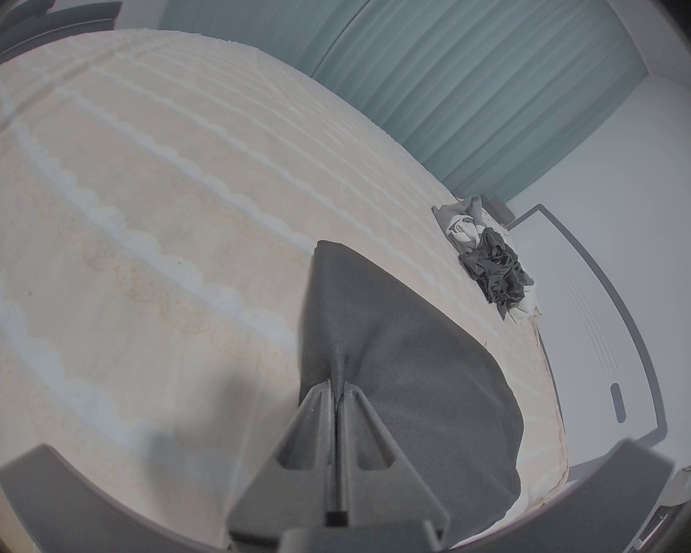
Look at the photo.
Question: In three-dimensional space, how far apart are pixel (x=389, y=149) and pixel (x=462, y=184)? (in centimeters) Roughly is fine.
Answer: 112 centimeters

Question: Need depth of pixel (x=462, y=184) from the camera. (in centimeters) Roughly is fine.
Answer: 147 centimeters

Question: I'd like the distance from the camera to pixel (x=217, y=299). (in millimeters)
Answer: 100 millimeters

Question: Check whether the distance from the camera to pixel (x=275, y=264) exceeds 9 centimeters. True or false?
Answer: True

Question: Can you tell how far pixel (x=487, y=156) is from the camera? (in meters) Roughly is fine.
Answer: 1.26 meters

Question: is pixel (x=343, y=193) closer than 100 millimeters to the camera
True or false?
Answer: False

